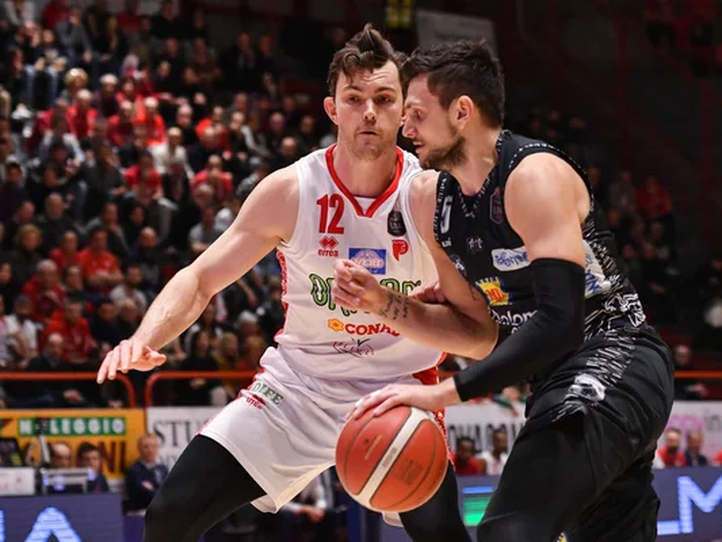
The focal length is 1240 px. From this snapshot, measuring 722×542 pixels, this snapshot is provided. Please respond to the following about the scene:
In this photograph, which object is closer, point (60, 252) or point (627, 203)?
point (60, 252)

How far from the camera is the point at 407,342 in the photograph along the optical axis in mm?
5408

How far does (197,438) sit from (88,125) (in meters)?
9.14

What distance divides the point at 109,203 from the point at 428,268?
7721 mm

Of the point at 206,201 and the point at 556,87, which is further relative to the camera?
the point at 556,87

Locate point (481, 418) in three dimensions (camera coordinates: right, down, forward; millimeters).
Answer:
(1141, 1391, 11727)

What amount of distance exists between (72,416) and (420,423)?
22.0 ft

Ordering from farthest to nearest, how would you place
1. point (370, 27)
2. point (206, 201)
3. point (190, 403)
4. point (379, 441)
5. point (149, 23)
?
point (149, 23), point (206, 201), point (190, 403), point (370, 27), point (379, 441)

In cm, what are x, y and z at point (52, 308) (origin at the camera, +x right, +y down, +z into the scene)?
(-289, 35, 1164)

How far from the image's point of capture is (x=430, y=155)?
4.33 m

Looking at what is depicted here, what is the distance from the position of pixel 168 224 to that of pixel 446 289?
8.79 metres

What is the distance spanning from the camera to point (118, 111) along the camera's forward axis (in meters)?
14.1

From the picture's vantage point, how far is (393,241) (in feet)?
17.6

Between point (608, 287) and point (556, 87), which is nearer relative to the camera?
point (608, 287)

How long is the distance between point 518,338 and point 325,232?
1.72m

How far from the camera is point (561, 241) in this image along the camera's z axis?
3.92 m

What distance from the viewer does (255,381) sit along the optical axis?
18.1 ft

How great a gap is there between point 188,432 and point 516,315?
21.7 feet

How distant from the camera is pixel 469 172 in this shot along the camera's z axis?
14.2ft

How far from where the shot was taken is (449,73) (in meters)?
4.29

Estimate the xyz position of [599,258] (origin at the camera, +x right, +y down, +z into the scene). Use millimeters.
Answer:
(826, -45, 4285)

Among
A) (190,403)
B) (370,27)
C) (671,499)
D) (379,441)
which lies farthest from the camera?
(190,403)

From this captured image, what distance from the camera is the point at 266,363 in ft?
18.3
